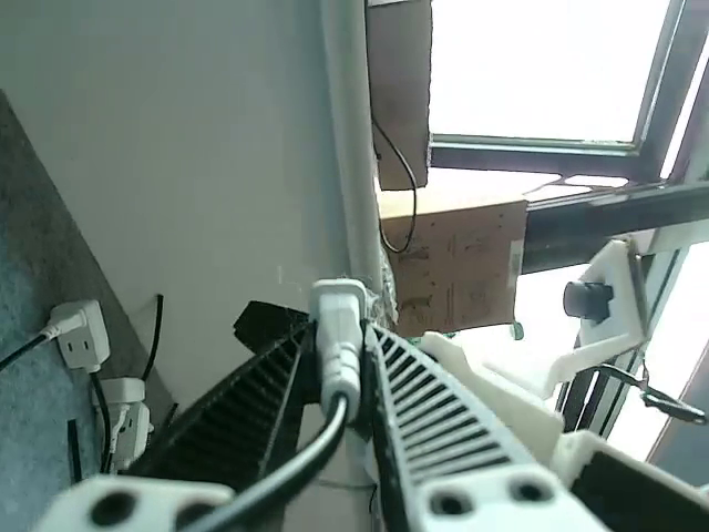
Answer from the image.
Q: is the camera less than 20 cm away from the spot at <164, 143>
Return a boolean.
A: False
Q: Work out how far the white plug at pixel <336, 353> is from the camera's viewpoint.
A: 12.0 cm, roughly.
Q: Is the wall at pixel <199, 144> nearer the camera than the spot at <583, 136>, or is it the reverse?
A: The nearer one is the wall at pixel <199, 144>.
